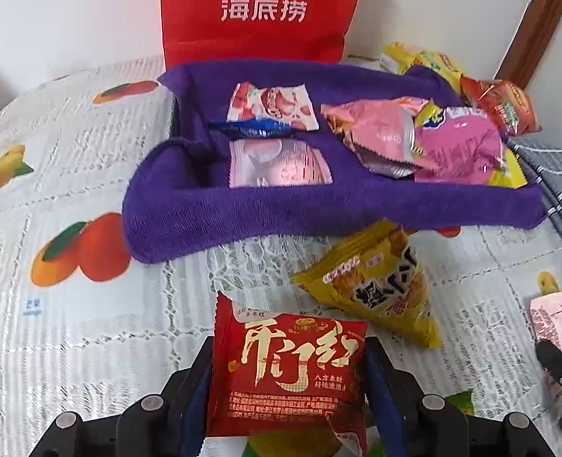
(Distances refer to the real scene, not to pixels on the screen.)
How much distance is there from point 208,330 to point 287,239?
75mm

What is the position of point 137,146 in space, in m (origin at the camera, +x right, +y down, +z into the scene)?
(-0.123, -0.073, 0.237)

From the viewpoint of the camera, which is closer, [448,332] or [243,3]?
[448,332]

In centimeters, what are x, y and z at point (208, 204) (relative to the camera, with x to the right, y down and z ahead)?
(-3.9, -1.3, 16.1)

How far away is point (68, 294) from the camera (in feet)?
0.493

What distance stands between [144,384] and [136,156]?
0.178 metres

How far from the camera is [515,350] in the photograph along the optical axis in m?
0.157

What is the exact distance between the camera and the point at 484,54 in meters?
0.480

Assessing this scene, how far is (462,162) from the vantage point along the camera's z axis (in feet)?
0.765

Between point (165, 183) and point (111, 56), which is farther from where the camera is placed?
point (111, 56)

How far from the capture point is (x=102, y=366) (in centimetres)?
12.8

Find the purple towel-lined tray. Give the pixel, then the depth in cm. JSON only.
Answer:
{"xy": [327, 214], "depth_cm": 18.4}

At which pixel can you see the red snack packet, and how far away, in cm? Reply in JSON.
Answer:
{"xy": [289, 380], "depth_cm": 9.0}

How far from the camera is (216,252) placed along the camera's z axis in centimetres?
18.2

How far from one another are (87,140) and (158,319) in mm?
203

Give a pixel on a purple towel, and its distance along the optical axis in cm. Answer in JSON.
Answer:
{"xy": [297, 214], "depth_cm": 18.0}

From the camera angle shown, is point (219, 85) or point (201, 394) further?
point (219, 85)

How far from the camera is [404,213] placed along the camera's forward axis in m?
0.196

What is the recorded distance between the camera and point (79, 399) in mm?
114

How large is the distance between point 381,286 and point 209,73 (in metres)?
0.267
